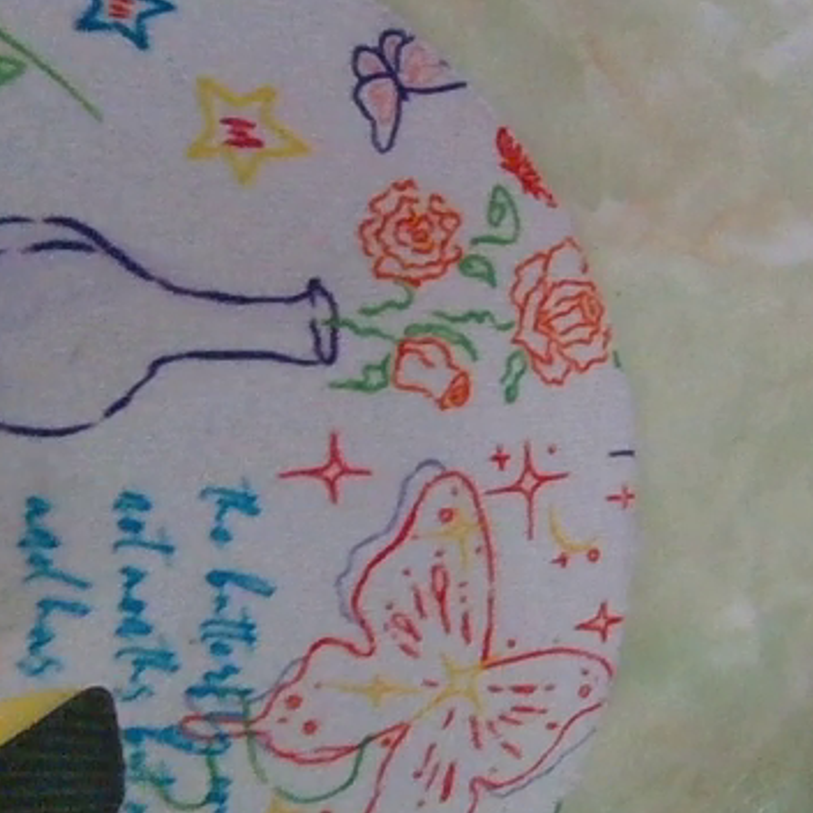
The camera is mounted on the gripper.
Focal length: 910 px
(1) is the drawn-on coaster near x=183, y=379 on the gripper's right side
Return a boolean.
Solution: False
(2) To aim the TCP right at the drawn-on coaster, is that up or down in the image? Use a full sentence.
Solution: Judging by the wrist camera, the tool tip reaches alignment with the drawn-on coaster by moving up.
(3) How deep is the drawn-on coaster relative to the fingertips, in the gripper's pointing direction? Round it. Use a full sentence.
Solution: The fingertips would draw even with the drawn-on coaster after a forward move of 0.03 metres.
